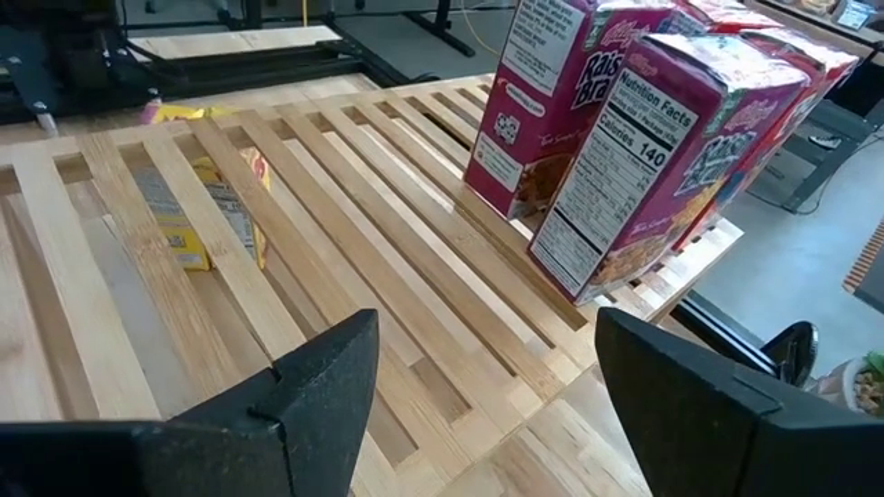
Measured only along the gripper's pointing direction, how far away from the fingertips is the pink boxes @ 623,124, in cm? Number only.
8.9

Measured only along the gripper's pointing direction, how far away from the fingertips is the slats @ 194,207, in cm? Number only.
11.9

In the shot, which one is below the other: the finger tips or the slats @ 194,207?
the finger tips

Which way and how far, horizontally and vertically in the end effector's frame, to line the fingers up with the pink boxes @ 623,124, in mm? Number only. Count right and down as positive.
(59, -40)

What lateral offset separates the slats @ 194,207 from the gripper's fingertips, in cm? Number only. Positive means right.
-13.8

